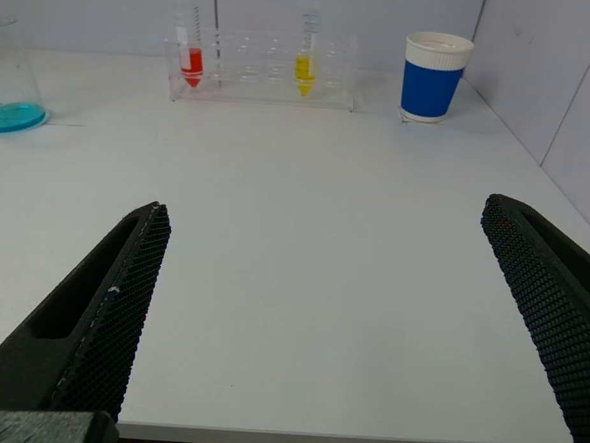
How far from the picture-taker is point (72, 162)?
399mm

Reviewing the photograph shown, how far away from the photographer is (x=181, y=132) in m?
0.462

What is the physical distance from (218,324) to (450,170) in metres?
0.290

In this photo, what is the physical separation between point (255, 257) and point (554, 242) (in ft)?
0.748

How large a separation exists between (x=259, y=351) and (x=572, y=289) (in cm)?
18.7

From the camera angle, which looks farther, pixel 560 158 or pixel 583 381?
pixel 560 158

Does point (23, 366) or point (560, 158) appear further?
point (560, 158)

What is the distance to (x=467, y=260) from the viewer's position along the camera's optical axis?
0.316 metres

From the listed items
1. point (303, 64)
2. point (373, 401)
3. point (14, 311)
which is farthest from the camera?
point (303, 64)

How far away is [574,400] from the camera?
0.081 metres

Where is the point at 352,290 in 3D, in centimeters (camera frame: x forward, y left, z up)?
(28.5, -3.9, -4.7)

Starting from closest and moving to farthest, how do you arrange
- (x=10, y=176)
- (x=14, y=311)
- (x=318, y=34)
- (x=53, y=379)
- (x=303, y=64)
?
1. (x=53, y=379)
2. (x=14, y=311)
3. (x=10, y=176)
4. (x=303, y=64)
5. (x=318, y=34)

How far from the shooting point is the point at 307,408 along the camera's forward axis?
0.709 ft

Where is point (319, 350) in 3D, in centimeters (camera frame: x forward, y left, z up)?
(24.6, -1.4, -7.6)

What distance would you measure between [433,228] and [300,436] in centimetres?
20.7

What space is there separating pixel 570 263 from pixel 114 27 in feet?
2.394

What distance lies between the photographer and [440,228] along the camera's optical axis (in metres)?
0.347

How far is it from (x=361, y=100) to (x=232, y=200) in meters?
0.285

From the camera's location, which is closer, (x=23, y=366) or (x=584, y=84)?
(x=23, y=366)

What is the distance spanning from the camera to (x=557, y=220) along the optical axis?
1.201 ft

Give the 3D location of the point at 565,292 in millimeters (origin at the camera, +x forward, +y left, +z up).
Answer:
(85, -56, -15)

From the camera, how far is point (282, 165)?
0.415 meters

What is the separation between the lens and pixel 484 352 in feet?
0.820
